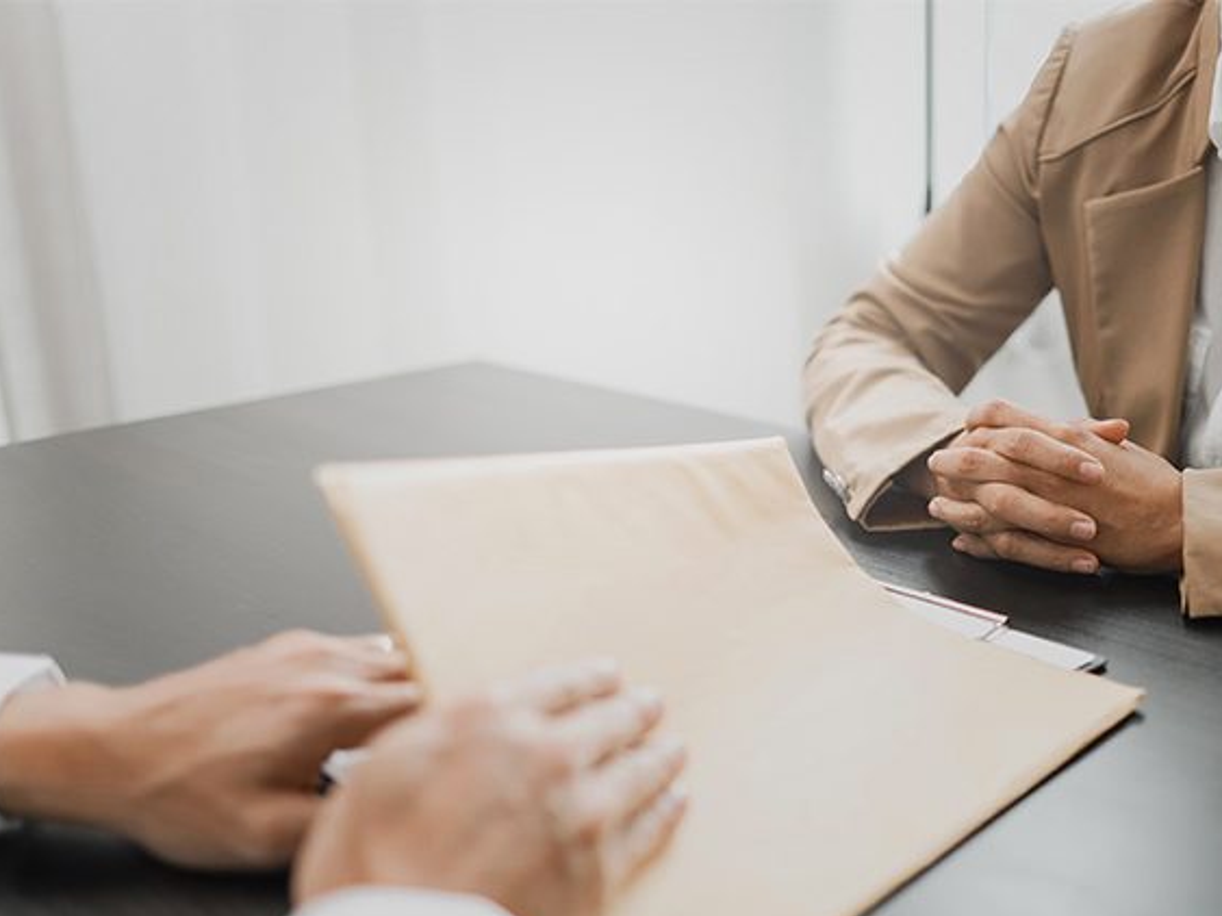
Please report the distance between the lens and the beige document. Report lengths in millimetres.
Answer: roughly 668 mm
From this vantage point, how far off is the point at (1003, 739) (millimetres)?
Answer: roughly 667 mm
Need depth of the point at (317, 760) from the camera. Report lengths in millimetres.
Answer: roughly 618 mm
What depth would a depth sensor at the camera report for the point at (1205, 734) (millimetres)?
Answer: roughly 686 mm
